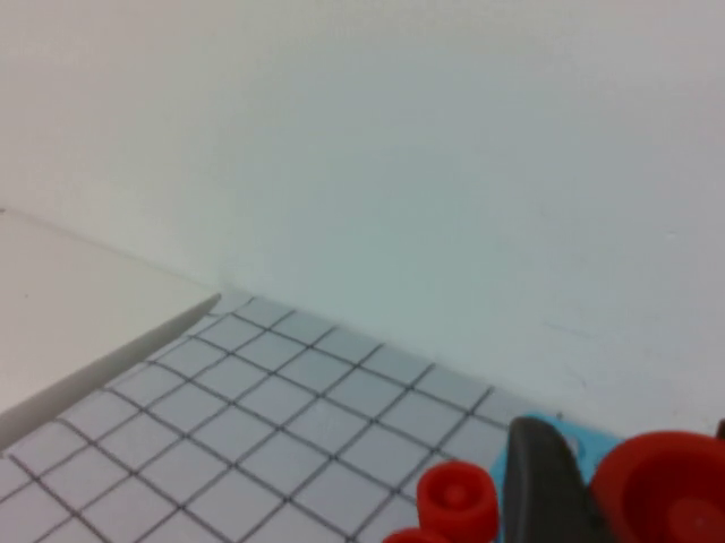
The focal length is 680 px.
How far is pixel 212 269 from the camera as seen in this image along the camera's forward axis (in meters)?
0.64

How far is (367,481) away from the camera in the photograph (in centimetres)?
40.4

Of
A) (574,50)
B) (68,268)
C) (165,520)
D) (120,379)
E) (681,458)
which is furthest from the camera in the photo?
(68,268)

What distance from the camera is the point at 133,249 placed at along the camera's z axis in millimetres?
713

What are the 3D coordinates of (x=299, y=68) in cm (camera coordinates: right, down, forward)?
(-3.5, -13.9, 44.9)

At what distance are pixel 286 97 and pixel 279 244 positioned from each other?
0.421ft

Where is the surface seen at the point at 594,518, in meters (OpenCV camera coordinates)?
(0.028, 0.028, 0.080)

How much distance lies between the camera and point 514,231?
403 millimetres

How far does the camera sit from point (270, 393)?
48.8 cm

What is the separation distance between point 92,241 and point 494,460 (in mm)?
532

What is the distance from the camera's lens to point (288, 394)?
48.5 centimetres

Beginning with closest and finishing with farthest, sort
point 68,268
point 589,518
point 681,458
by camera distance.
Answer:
point 589,518 → point 681,458 → point 68,268

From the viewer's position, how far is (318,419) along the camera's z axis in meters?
0.46

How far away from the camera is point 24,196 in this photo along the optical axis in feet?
2.69

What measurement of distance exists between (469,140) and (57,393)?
0.37 metres

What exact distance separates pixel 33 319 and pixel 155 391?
0.20 meters

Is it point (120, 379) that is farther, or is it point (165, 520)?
point (120, 379)

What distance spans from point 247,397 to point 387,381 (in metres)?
0.10

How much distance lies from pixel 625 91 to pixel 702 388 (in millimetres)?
166

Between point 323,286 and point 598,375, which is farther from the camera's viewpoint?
point 323,286

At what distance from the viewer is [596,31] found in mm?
316

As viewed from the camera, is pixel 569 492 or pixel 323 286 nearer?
pixel 569 492

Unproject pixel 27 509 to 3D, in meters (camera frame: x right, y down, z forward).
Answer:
(-0.192, 0.136, 0.407)
